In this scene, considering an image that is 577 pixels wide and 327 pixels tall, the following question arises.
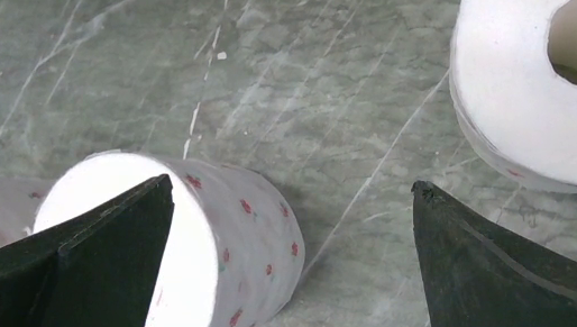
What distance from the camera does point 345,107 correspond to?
1.048 ft

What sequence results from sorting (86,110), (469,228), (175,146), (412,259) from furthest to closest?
(86,110)
(175,146)
(412,259)
(469,228)

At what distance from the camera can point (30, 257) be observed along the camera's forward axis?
0.289 ft

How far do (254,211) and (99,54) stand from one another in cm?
21.3

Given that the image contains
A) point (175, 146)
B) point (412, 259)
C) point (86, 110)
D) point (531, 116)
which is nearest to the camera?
point (531, 116)

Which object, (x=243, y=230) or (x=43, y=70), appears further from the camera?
(x=43, y=70)

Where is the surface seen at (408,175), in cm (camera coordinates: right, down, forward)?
(7.5, 0.7, 30.3)

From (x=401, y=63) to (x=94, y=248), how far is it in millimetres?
249

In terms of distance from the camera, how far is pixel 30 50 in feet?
1.373

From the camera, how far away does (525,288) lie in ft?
0.231

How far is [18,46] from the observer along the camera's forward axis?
1.390ft

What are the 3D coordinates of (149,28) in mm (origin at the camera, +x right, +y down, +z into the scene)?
(-108, -105, 377)

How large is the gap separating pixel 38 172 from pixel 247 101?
0.193 m

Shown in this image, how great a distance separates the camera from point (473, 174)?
11.40 inches

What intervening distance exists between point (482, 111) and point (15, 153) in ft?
1.261

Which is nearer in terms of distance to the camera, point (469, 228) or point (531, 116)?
point (469, 228)

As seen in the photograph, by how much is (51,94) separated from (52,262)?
365mm

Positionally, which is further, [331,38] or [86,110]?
[86,110]

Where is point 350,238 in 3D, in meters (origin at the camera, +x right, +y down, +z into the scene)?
(0.040, 0.048, 0.314)

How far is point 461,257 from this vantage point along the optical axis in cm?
9.9

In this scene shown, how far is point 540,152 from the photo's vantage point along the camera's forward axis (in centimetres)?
17.4

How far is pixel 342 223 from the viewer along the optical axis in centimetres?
31.6

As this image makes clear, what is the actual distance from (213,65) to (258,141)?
2.65 inches
